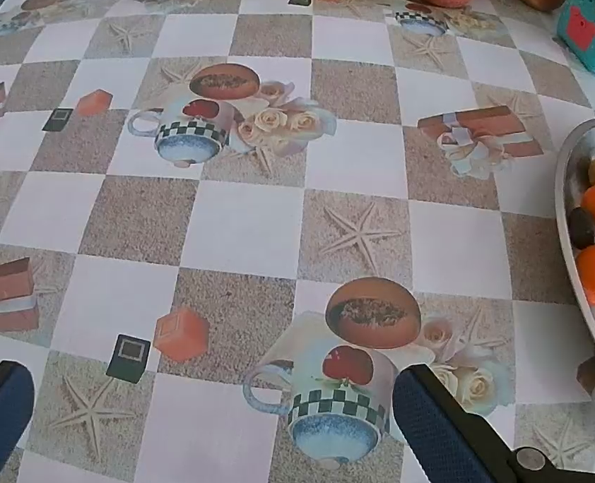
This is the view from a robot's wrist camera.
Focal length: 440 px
Q1. Range to the spot at (516, 431)?
(A) 20.6 centimetres
(B) 12.6 centimetres
A1. (A)

Q2. Range to the spot at (41, 310)?
(A) 35.5 centimetres
(B) 22.4 centimetres
A2. (B)

Q3. Range to the spot at (8, 350)?
(A) 21.1 centimetres
(B) 91.9 centimetres
(C) 44.0 centimetres
(D) 191.8 centimetres
A3. (A)

Q4. Range to the spot at (117, 12)?
(A) 25.5 centimetres
(B) 36.0 centimetres
A4. (B)

Q5. Range to the spot at (80, 174)?
(A) 27.2 centimetres
(B) 11.6 centimetres
(C) 7.5 centimetres
(D) 17.7 centimetres
A5. (A)

Q6. Range to the spot at (143, 265)?
(A) 24.2 centimetres
(B) 6.7 centimetres
(C) 12.7 centimetres
(D) 3.5 centimetres
A6. (A)

